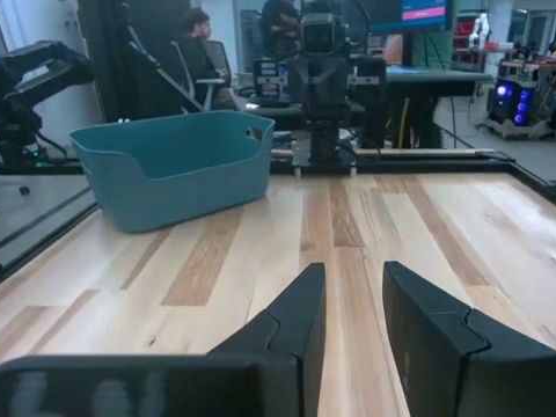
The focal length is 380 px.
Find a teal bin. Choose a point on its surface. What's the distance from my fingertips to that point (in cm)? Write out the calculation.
Where the fingertips would meet: pixel (355, 274), depth ≈ 10.9 cm
Teal bin: pixel (210, 175), depth ≈ 52.9 cm
Forward = object depth - fingertip depth = 52.9 - 10.9 = 42.0 cm
Right of the fingertips ≈ -16.4 cm
Down from the fingertips ≈ -6.8 cm
Total distance = √(forward² + right² + down²) = √(42.0² + (-16.4)² + (-6.8)²) = 45.6 cm
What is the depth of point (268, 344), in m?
0.06
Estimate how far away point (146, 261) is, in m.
0.45
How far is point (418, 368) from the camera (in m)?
0.08
